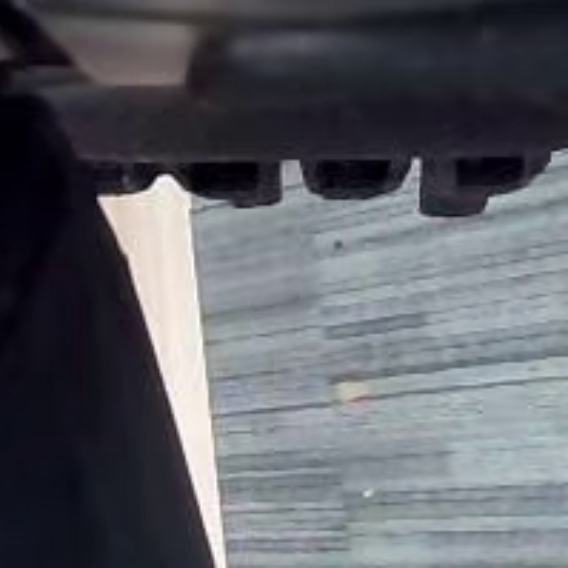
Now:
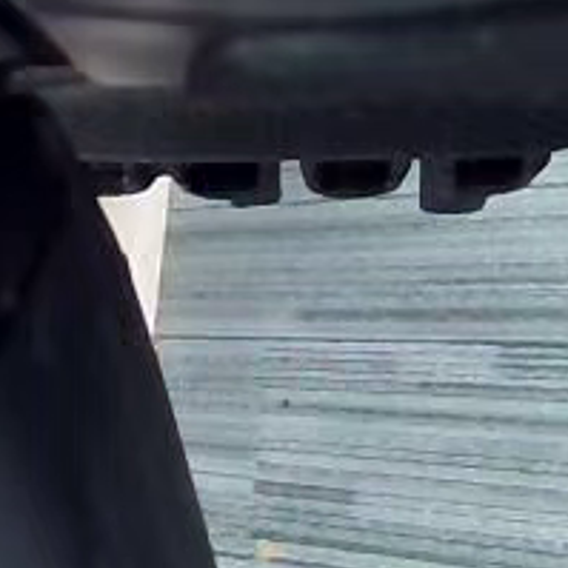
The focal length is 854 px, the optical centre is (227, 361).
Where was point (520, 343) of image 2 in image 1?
hidden
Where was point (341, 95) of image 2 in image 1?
on the gripper
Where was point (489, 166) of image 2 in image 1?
on the gripper
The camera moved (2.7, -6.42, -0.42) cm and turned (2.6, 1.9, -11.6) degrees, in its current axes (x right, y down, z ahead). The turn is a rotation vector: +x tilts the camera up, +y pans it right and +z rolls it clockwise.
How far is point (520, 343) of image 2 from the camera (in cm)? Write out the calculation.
Match in image 1: hidden, so can't triangulate
Depth by eye ≈ 49.1 cm
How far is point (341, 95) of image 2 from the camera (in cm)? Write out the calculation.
Match in image 1: it moves with the camera, so can't triangulate
Depth by eye ≈ 6.2 cm
